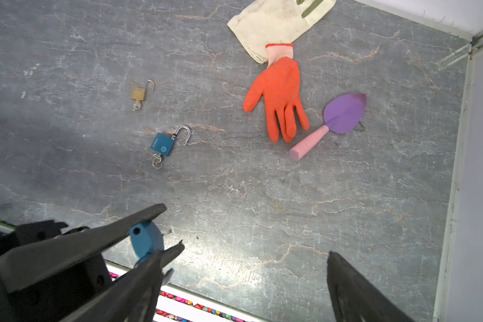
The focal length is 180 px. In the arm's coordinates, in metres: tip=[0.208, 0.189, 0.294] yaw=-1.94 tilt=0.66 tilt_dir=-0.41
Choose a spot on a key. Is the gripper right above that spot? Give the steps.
Key: at (156, 161)
Spot straight below the gripper: (238, 212)
Offset right in the picture ≈ -0.169 m
Offset up in the picture ≈ 0.100 m
Picture right, in the arm's axes = (cos(yaw), sin(yaw)) = (cos(-1.94), sin(-1.94)) = (-0.361, -0.933)
Picture up, in the arm's axes = (-sin(yaw), cos(yaw)) = (0.933, -0.361)
Move = offset right * picture right + offset up * picture up = -0.169 * (-0.361, -0.933) + 0.100 * (0.933, -0.361) = (0.154, 0.122) m
Target = tip + move = (0.208, 0.189) + (0.154, 0.122) = (0.362, 0.311) m
Distance to move = sqrt(0.154^2 + 0.122^2) = 0.196 m
Lined up (within 0.02 m)? 0.196 >= 0.02, so no
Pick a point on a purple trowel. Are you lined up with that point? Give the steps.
Purple trowel: at (342, 114)
Spot straight below the gripper: (238, 212)
Offset right in the picture ≈ 0.228 m
Offset up in the picture ≈ 0.194 m
Picture right, in the arm's axes = (cos(yaw), sin(yaw)) = (cos(-1.94), sin(-1.94)) = (-0.361, -0.933)
Picture up, in the arm's axes = (-sin(yaw), cos(yaw)) = (0.933, -0.361)
Move = offset right * picture right + offset up * picture up = 0.228 * (-0.361, -0.933) + 0.194 * (0.933, -0.361) = (0.099, -0.283) m
Target = tip + move = (0.208, 0.189) + (0.099, -0.283) = (0.307, -0.094) m
Distance to move = sqrt(0.099^2 + (-0.283)^2) = 0.300 m
Lined up (within 0.02 m)? 0.300 >= 0.02, so no
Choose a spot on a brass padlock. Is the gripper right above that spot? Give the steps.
Brass padlock: at (138, 94)
Spot straight below the gripper: (238, 212)
Offset right in the picture ≈ -0.215 m
Offset up in the picture ≈ 0.233 m
Picture right, in the arm's axes = (cos(yaw), sin(yaw)) = (cos(-1.94), sin(-1.94)) = (-0.361, -0.933)
Picture up, in the arm's axes = (-sin(yaw), cos(yaw)) = (0.933, -0.361)
Move = offset right * picture right + offset up * picture up = -0.215 * (-0.361, -0.933) + 0.233 * (0.933, -0.361) = (0.295, 0.116) m
Target = tip + move = (0.208, 0.189) + (0.295, 0.116) = (0.503, 0.305) m
Distance to move = sqrt(0.295^2 + 0.116^2) = 0.317 m
Lined up (within 0.02 m)? 0.317 >= 0.02, so no
